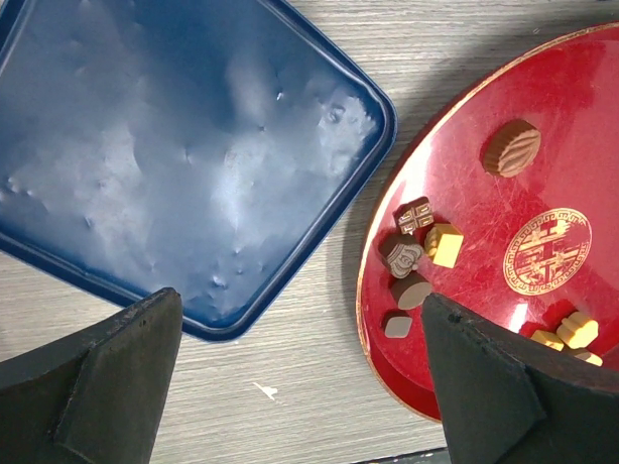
Input: If this photo were flipped horizontally, would the blue lid appear on the right or left side of the gripper?
Output: right
Input: If each half of the frame held a separate inventory, which half's inventory, left or right, would contain the blue lid?
Output: left
